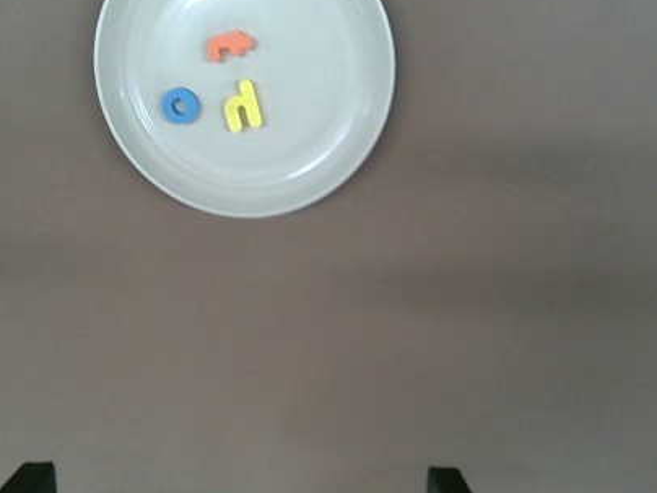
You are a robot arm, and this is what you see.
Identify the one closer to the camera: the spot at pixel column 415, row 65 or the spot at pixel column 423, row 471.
The spot at pixel column 415, row 65, by the look of it.
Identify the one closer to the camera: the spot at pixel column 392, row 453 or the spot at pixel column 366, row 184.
The spot at pixel column 366, row 184, by the look of it.
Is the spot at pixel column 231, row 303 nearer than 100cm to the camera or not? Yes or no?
yes
